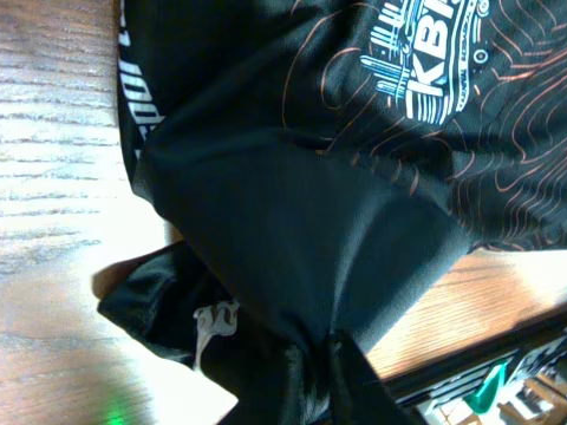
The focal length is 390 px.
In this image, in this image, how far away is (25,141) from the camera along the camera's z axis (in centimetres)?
13.6

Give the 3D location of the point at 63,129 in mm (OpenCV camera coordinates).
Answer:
(-75, -29, 139)

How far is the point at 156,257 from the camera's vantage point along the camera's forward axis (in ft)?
0.589

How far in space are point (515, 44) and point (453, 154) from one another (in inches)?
2.54

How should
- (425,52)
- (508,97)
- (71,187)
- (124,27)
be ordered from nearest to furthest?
(124,27)
(71,187)
(425,52)
(508,97)

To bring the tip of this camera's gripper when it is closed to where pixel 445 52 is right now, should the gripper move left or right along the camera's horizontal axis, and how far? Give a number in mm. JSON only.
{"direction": "right", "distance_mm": 69}

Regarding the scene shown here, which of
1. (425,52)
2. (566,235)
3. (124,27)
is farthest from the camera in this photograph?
(566,235)

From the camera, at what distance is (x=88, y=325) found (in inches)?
7.36

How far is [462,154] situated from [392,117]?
0.063 meters

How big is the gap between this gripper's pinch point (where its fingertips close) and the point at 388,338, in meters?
0.240

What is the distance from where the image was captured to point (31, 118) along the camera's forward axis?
0.133 meters

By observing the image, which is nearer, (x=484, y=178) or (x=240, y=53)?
(x=240, y=53)

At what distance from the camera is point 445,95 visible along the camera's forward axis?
18.8 cm

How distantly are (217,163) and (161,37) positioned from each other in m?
0.046

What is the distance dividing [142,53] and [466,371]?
40.3 centimetres

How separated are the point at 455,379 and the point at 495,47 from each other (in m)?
0.328

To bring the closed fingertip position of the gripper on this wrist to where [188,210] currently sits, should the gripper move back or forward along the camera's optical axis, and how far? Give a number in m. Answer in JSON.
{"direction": "forward", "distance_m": 0.044}

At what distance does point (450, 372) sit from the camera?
0.374 meters

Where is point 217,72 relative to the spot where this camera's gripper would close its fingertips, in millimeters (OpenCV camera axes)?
(-32, -86, 50)

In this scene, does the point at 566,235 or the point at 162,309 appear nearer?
the point at 162,309

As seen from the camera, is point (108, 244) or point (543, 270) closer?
point (108, 244)

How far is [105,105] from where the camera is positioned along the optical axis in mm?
140

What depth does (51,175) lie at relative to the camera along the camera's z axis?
14.5cm

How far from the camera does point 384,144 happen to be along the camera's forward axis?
192 mm

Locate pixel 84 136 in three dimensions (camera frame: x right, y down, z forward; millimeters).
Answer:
(-70, -27, 142)

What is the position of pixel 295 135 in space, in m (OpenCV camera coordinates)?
(0.006, -0.033, 0.164)

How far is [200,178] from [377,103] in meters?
0.089
